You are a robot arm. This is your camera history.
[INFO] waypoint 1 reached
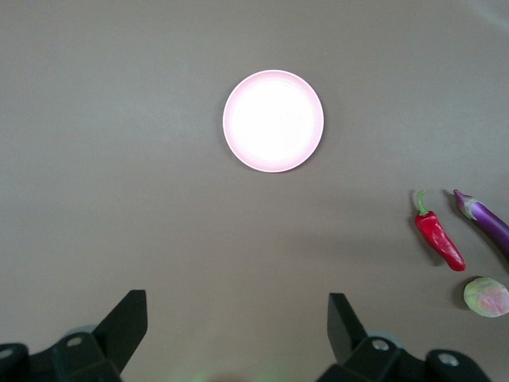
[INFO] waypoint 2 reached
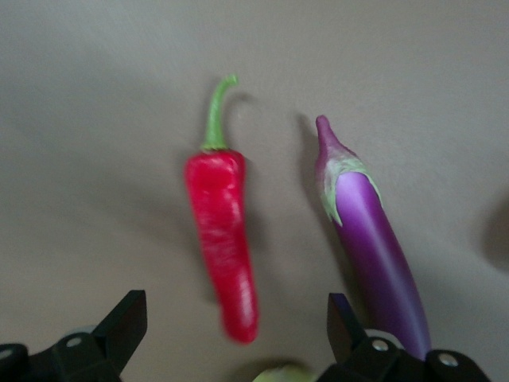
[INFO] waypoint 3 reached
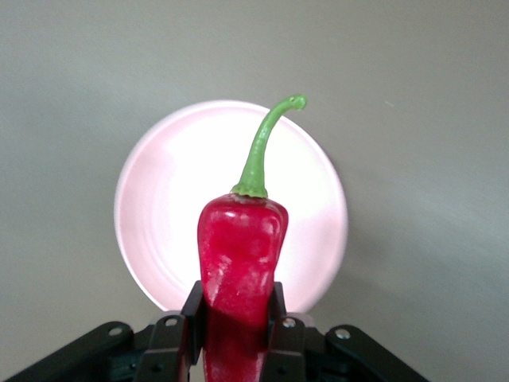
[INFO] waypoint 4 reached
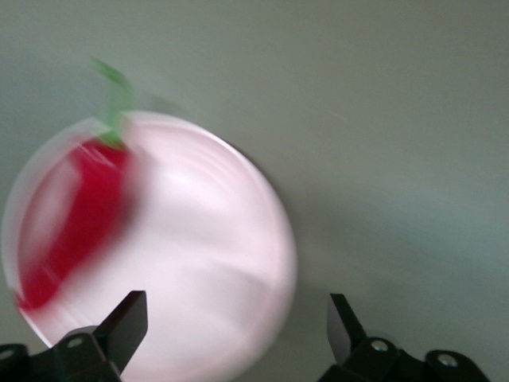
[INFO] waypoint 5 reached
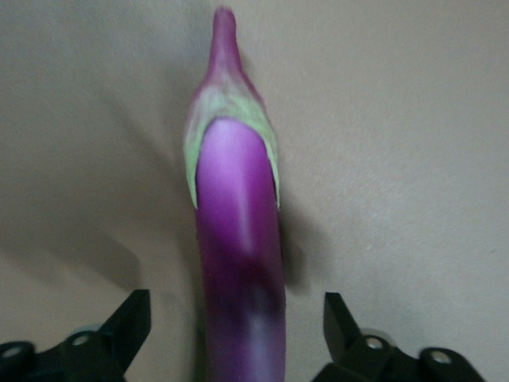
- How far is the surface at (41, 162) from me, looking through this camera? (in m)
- 0.138m
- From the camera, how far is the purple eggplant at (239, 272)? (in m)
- 0.115m
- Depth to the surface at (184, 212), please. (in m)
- 0.146m
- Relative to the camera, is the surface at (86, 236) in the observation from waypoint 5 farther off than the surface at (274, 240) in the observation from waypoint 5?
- Yes
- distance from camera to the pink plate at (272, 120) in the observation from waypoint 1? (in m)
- 0.624m
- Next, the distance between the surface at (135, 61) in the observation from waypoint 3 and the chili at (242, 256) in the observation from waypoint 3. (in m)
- 0.253m
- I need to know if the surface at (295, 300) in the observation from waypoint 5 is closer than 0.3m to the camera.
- Yes
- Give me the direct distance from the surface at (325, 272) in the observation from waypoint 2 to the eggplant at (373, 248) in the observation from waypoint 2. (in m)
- 0.056m
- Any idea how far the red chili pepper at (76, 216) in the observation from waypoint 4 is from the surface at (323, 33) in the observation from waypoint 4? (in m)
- 0.218m
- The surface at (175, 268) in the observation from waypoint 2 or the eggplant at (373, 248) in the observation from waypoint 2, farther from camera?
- The surface at (175, 268) in the observation from waypoint 2
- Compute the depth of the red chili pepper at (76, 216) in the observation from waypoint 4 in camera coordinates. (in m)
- 0.206m
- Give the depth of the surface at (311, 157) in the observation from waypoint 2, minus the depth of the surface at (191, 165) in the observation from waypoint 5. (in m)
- 0.112m
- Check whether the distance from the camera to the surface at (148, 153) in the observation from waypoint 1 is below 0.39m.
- No
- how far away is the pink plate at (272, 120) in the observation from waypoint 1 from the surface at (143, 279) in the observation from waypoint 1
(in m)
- 0.448m
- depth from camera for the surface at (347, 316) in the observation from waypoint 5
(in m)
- 0.126m
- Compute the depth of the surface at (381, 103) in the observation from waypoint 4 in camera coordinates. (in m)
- 0.231m
